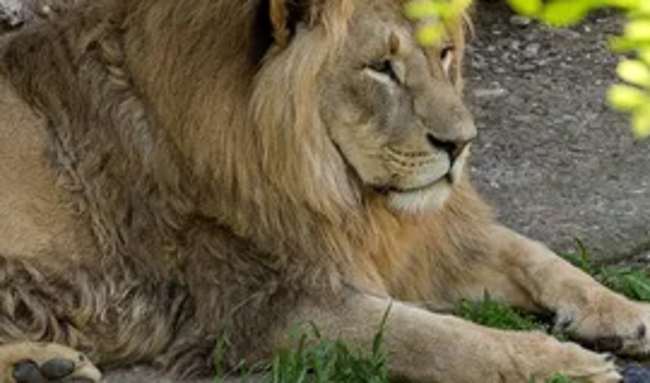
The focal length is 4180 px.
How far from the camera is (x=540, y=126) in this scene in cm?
1251

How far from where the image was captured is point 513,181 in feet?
39.0

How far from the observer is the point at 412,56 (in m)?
9.29

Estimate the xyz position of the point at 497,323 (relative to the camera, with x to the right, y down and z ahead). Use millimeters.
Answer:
(416, 320, 10117)

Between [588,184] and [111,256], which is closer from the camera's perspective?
[111,256]

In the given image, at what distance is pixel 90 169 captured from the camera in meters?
9.67

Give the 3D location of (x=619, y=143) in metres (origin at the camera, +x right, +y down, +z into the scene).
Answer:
(0.87, -0.14, 12.33)

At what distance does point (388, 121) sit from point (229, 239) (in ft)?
1.69

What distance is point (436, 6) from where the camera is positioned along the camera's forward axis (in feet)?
13.6

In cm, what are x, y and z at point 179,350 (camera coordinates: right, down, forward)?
(-33, 36, 945)

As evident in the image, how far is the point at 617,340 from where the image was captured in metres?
9.81

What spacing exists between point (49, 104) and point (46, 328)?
603 mm

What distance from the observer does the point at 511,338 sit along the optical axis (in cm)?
931

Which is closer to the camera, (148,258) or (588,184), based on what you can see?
(148,258)

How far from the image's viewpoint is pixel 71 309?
9.46 meters

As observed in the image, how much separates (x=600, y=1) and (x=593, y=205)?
7447 millimetres

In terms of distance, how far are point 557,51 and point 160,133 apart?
3946mm

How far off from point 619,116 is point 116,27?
10.7 ft

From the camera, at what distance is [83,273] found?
9502 mm

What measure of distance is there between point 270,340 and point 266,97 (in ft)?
1.80

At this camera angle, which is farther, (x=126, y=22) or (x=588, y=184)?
(x=588, y=184)
